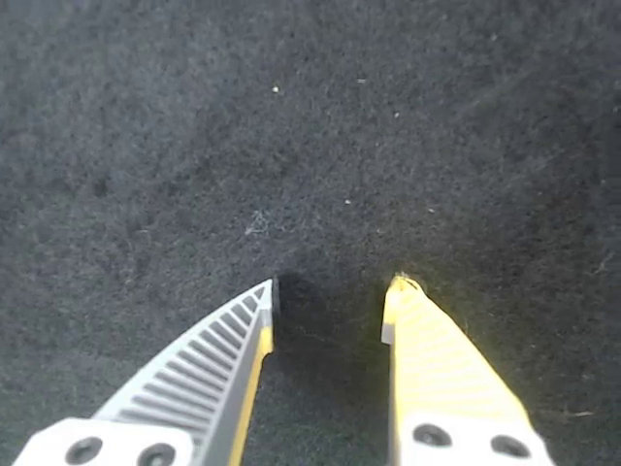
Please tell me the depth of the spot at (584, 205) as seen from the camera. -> About 14.1 centimetres.
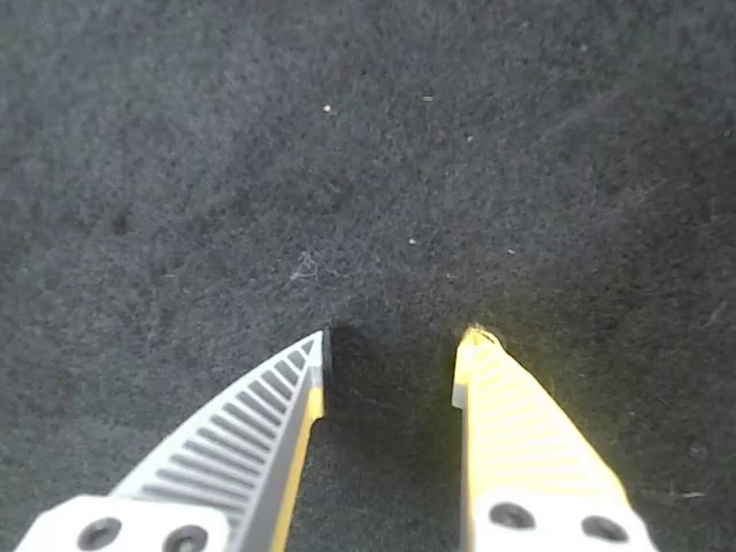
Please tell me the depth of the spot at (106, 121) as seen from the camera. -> About 14.7 centimetres.
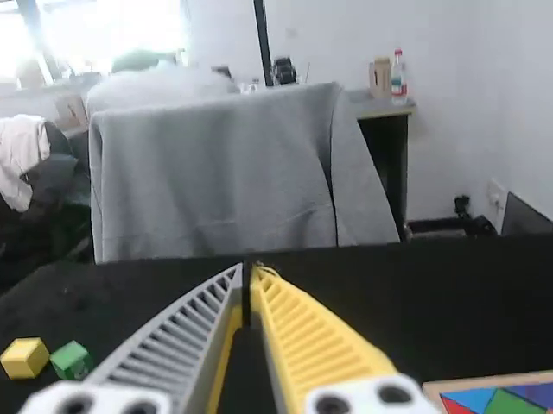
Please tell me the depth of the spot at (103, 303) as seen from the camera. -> About 59.0 centimetres.
